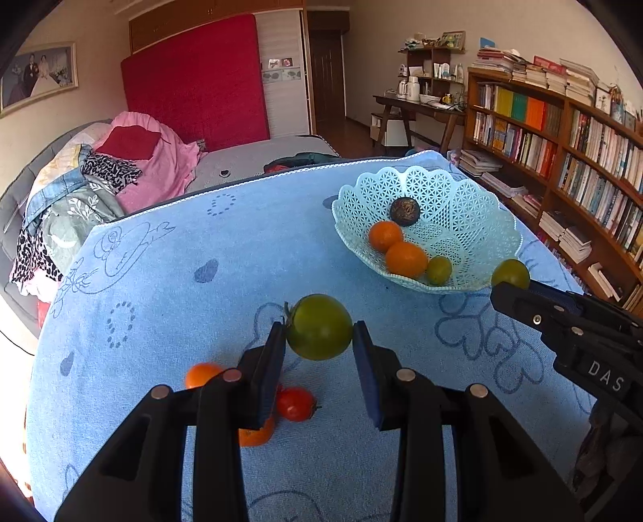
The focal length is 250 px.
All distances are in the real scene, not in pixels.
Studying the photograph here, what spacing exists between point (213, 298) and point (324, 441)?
0.587 feet

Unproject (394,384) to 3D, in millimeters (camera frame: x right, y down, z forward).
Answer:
(25, 39, 72)

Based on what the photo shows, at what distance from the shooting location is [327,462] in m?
0.14

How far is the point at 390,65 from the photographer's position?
2.35 meters

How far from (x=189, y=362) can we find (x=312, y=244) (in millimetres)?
193

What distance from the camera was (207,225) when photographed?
34.3cm

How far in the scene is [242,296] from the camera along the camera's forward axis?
9.77 inches

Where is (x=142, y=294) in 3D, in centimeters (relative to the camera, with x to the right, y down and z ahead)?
(-21.8, 3.5, 24.6)

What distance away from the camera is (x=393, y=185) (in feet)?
1.06

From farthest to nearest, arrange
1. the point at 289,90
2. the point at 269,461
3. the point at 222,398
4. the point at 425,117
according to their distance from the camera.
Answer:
the point at 289,90 > the point at 425,117 > the point at 269,461 > the point at 222,398

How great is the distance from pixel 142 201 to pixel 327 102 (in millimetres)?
4599

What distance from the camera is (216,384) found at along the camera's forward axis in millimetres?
68

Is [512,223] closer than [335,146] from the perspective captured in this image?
Yes

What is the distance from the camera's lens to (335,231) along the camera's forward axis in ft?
1.03

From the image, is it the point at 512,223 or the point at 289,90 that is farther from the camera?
the point at 289,90

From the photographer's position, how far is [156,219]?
0.37m

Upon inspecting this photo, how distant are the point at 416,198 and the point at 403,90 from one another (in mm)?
2236

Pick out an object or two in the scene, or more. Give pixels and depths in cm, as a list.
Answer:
- red tomatoes (295, 404): 15.3 cm
- blue towel (161, 249): 30.5 cm
